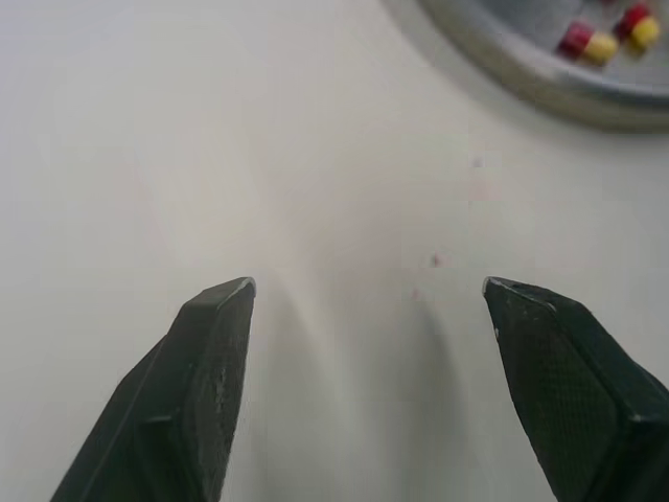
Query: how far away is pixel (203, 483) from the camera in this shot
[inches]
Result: 2.5 inches.
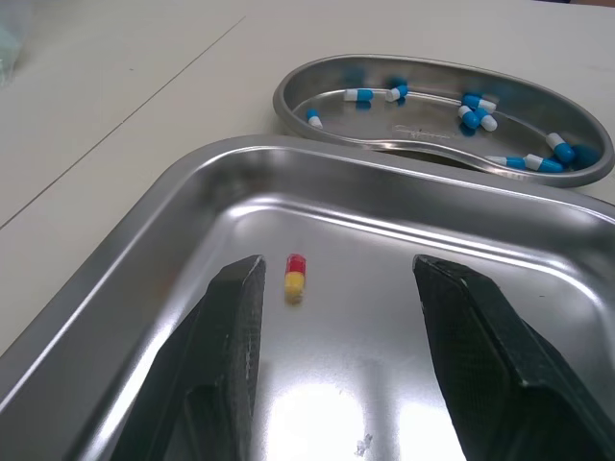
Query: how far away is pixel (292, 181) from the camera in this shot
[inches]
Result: 6.9 inches.
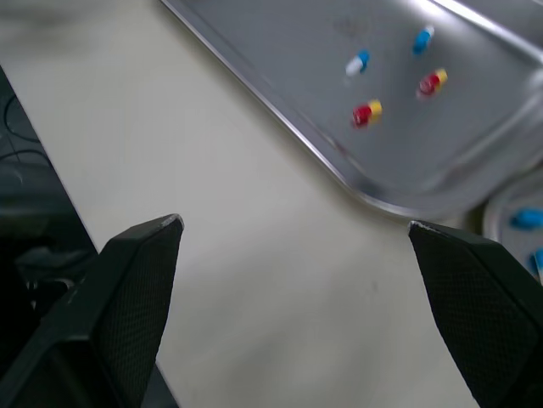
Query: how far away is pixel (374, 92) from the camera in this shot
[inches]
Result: 8.6 inches.
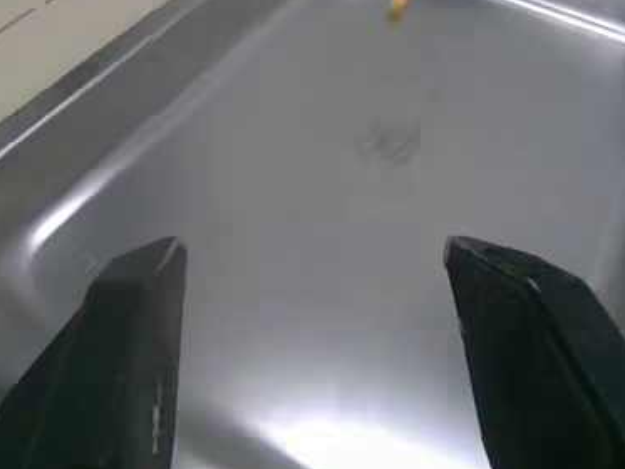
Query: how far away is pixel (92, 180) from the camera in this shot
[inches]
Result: 8.4 inches.
